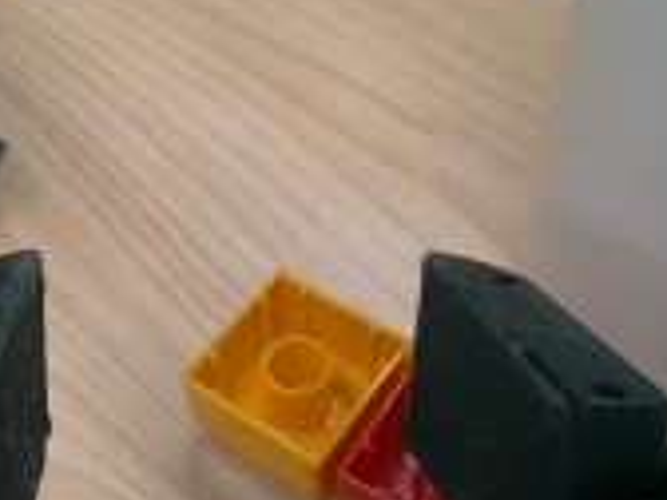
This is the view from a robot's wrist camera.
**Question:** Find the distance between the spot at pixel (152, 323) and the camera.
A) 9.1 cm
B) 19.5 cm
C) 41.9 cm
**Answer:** B

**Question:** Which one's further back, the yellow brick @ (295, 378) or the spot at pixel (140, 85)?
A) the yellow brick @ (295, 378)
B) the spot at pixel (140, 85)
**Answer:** B

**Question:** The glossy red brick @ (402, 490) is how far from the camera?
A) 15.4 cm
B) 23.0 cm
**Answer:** A

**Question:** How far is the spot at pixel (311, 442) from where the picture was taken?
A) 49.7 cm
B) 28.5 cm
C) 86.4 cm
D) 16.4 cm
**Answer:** D

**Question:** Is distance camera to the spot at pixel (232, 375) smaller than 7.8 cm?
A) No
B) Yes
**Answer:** A

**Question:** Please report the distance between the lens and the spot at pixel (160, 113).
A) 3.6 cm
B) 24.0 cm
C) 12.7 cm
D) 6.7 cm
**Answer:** B

